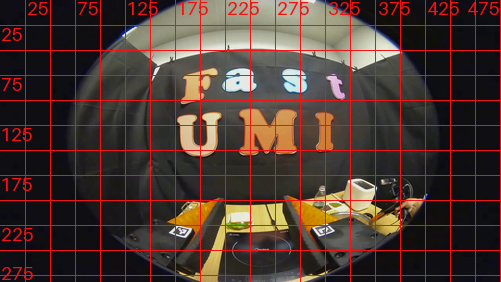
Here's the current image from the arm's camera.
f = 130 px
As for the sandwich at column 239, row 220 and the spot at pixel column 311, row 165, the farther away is the spot at pixel column 311, row 165.
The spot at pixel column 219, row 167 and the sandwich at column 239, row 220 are 391 millimeters apart.
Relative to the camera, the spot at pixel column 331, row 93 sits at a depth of 720 millimeters.
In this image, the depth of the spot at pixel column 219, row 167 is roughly 753 millimeters.
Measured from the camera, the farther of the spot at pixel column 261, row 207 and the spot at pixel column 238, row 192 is the spot at pixel column 238, row 192.
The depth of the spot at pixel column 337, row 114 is 714 millimeters.
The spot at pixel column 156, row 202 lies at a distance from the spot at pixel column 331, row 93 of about 1574 millimeters.
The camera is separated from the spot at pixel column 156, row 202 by 606 millimeters.
